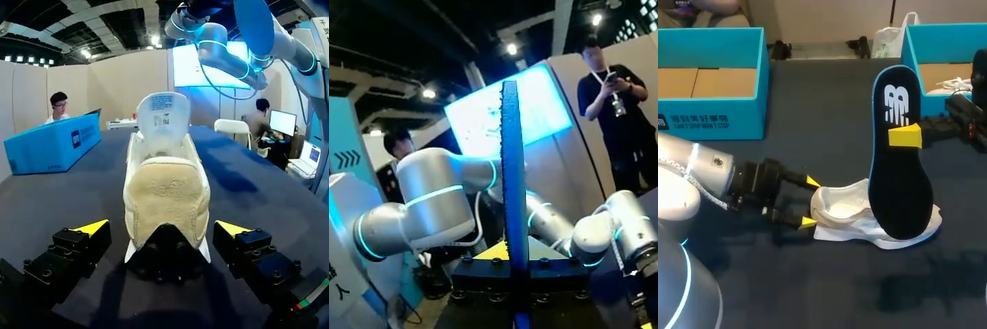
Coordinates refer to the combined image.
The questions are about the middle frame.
### Is pixel (495,86) less than 1 m from the camera? Answer yes or no.
no

### Can you tell how far pixel (639,61) is from the camera in meters? Round it. Answer in a sentence.
Measured from the camera, pixel (639,61) is 1.7 m away.

### What's the distance from my viewpoint to pixel (413,12) in meters? Round it. Answer in a sentence.
The distance between the camera and pixel (413,12) comes out to 3.0 m.

### Find the depth of pixel (618,45). In meters, please. Round it. Answer in a sentence.
Pixel (618,45) is at a depth of 1.7 m.

### How far does pixel (516,29) lie from the point of view of this shot in meters? Round it. Answer in a sentence.
Pixel (516,29) appears at a camera distance of 4.4 m.

